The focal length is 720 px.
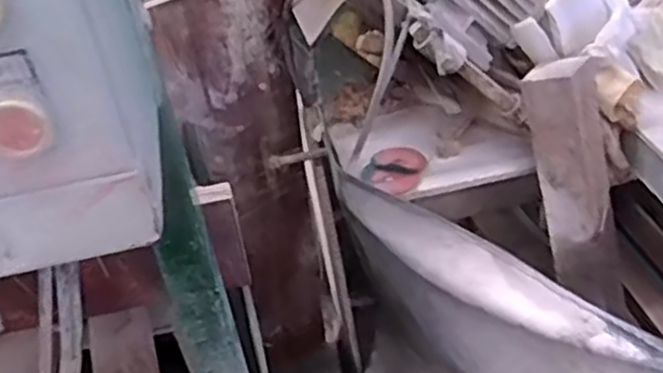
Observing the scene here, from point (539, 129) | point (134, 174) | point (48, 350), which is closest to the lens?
point (134, 174)

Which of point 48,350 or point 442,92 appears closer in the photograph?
point 48,350

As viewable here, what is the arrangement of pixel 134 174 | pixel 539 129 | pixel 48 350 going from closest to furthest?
pixel 134 174 → pixel 48 350 → pixel 539 129

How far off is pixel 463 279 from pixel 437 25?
0.361 m

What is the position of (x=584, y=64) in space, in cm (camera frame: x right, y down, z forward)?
(36.2, -17.2, 103.9)

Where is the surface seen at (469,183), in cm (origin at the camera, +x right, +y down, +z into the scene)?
(22.0, -0.4, 114.2)

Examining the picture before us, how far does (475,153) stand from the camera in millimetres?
1209

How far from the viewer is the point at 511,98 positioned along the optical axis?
3.640 ft

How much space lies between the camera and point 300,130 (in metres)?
1.380

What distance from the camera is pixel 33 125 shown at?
330mm

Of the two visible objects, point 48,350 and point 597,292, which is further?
point 597,292

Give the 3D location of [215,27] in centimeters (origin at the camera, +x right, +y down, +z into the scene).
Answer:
(-17.7, -24.4, 116.5)

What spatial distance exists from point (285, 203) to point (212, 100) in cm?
30.9

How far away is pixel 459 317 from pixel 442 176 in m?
0.226

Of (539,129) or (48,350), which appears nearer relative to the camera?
(48,350)

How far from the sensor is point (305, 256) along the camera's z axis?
1.607 m

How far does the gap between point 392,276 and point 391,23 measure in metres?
0.427

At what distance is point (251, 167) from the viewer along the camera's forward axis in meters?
1.350

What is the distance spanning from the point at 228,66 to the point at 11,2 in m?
0.917

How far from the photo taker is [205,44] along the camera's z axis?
46.15 inches

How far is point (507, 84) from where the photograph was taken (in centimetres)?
113.3

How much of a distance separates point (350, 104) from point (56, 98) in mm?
967

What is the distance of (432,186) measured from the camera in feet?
3.718
